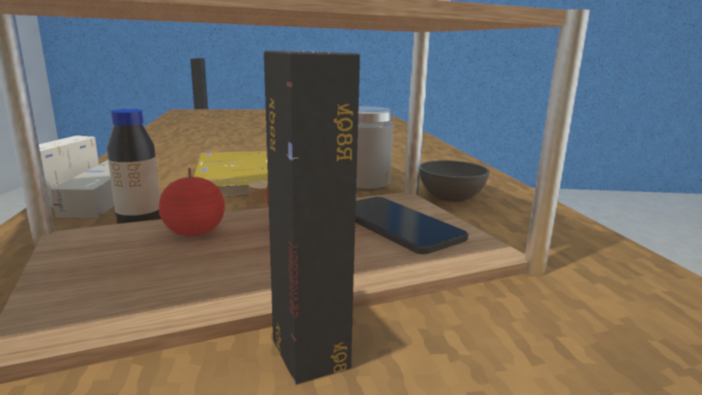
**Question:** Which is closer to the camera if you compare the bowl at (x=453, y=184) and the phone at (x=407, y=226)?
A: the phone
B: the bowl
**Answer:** A

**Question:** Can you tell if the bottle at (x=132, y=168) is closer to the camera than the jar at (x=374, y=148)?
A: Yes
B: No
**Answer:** A

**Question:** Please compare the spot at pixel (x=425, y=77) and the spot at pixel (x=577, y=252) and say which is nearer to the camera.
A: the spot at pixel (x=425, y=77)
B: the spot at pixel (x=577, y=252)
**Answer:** B

